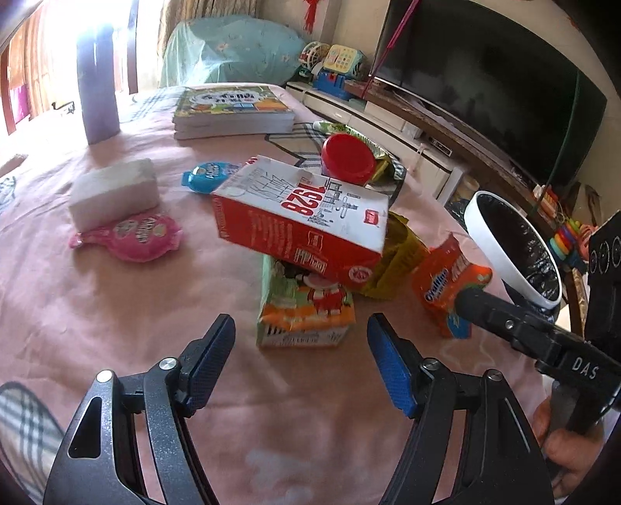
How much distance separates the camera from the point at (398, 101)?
96.2 centimeters
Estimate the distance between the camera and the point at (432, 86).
85.5 centimeters
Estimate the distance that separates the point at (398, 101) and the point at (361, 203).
123.3 centimeters
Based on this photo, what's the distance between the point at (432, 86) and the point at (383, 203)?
129.0 centimeters
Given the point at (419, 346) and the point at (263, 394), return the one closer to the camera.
the point at (263, 394)
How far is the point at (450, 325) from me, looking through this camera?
14.7 centimeters
